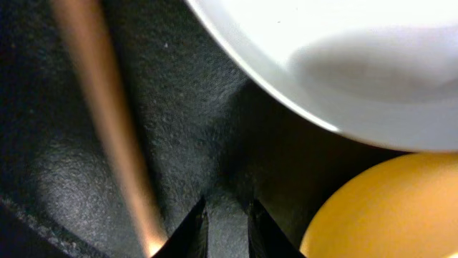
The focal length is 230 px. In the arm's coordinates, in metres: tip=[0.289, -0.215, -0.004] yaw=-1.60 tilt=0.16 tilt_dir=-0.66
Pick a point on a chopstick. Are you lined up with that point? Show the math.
Chopstick: pixel (79, 13)
Going straight down, the gripper lands at: (226, 207)
Gap right in the image ≈ -0.045 m
Gap up in the image ≈ 0.073 m
Image right, in the arm's axes = (cos(yaw), sin(yaw)) = (cos(-1.60), sin(-1.60)) = (-0.029, -1.000)
Image up, in the arm's axes = (-sin(yaw), cos(yaw)) = (1.000, -0.029)
Move = gap right × image right + gap up × image up = -0.045 × (-0.029, -1.000) + 0.073 × (1.000, -0.029) = (0.074, 0.043) m
Goal = tip + move = (0.289, -0.215) + (0.074, 0.043) = (0.363, -0.172) m
Length of the move = √(0.074² + 0.043²) = 0.086 m
Lined up (within 0.02 m)? 0.086 ≥ 0.02, so no
